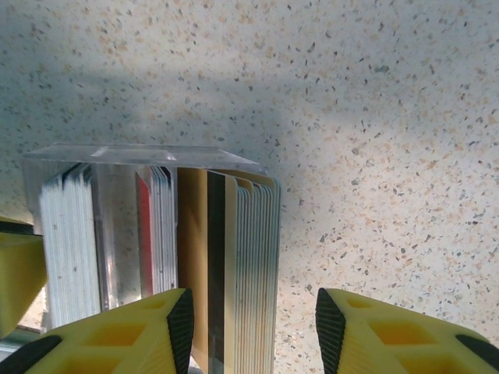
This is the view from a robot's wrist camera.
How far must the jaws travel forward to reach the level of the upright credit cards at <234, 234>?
~1.3 cm.
